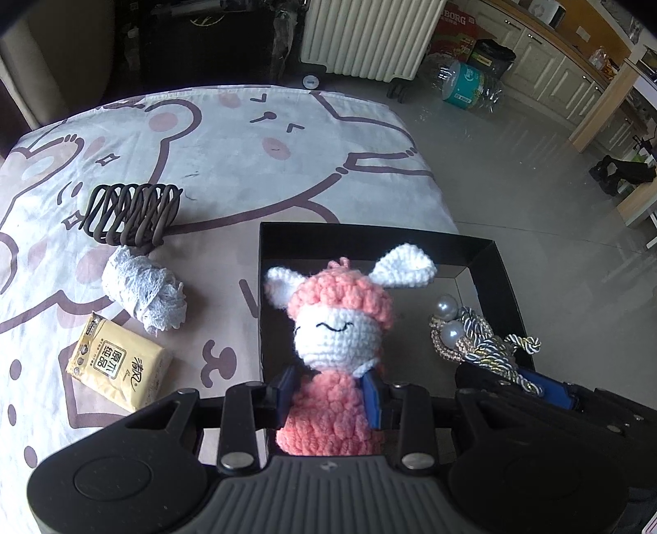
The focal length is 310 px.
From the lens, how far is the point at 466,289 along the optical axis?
27.8cm

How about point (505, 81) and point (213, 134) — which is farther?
point (505, 81)

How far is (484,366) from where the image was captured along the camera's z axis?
16.9cm

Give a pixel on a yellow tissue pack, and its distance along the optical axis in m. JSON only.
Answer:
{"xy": [117, 366], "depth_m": 0.176}

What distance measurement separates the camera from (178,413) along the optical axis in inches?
3.06

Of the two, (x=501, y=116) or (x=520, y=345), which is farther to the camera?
(x=501, y=116)

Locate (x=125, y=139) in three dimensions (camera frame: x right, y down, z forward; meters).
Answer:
(-0.270, -0.216, 0.303)

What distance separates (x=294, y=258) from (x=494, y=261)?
6.72 inches

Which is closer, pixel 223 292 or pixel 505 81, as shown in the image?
pixel 223 292

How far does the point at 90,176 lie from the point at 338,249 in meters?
0.319

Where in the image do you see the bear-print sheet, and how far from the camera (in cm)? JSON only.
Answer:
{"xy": [255, 164], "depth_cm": 31.3}

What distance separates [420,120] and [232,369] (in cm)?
86.3

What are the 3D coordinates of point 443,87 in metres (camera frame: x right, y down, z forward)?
(0.413, -0.754, 0.839)

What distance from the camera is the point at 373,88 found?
778mm

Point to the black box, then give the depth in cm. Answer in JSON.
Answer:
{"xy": [489, 263], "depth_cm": 24.3}

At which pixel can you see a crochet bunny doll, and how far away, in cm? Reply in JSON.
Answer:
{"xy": [337, 325], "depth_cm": 13.1}

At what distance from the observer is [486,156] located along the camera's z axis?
75.7 centimetres

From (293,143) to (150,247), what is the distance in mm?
211

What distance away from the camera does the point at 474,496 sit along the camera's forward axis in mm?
46

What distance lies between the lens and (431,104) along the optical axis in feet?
2.730

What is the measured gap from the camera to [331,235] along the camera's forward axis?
0.217 m
